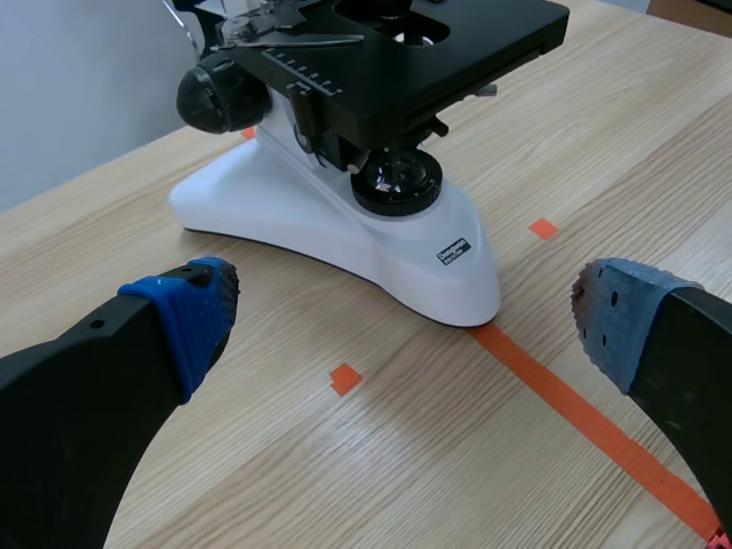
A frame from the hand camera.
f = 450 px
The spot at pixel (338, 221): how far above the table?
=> approximately 2.5 inches
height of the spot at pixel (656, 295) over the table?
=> approximately 8.5 inches
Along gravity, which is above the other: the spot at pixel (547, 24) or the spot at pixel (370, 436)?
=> the spot at pixel (547, 24)
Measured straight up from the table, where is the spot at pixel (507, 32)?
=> approximately 7.3 inches
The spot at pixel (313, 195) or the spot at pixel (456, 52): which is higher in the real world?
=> the spot at pixel (456, 52)
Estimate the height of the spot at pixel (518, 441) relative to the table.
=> approximately 0.0 inches
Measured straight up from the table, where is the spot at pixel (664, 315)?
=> approximately 8.4 inches
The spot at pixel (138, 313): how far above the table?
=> approximately 8.8 inches
